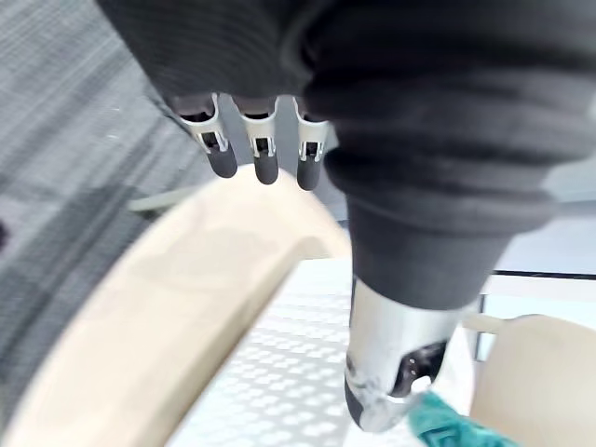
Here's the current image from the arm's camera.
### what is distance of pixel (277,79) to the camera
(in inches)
2.6

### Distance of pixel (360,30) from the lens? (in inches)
1.9

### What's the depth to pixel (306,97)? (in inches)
2.5

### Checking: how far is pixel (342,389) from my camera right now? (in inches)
7.5

